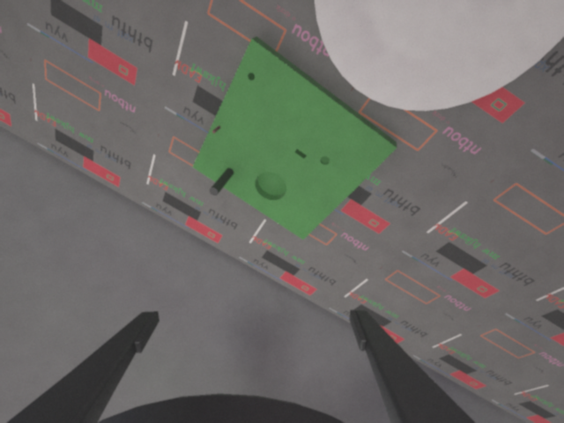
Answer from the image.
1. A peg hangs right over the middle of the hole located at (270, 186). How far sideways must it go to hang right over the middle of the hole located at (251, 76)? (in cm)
Around 15.3 centimetres
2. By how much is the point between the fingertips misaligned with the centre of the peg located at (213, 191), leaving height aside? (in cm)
Around 18.2 centimetres
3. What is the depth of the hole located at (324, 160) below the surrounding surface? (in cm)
Around 0.5 centimetres
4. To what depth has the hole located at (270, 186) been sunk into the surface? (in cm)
Around 1.4 centimetres
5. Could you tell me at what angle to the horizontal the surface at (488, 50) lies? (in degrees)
Around 18°
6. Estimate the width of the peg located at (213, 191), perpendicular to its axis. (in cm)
Around 1.3 centimetres
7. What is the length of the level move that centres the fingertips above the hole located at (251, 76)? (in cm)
Around 10.5 centimetres
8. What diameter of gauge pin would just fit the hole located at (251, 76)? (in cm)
Around 0.9 centimetres
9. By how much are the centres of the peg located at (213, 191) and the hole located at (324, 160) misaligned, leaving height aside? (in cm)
Around 14.4 centimetres
